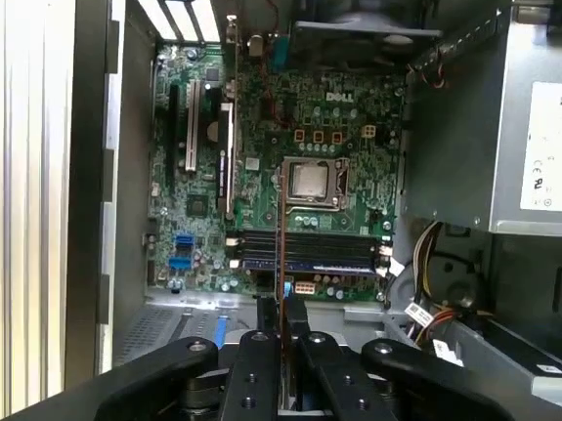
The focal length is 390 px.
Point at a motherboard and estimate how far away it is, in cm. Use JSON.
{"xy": [322, 128], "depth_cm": 38.1}
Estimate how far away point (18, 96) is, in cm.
39.3
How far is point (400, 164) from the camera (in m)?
0.39
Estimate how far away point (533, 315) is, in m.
0.32
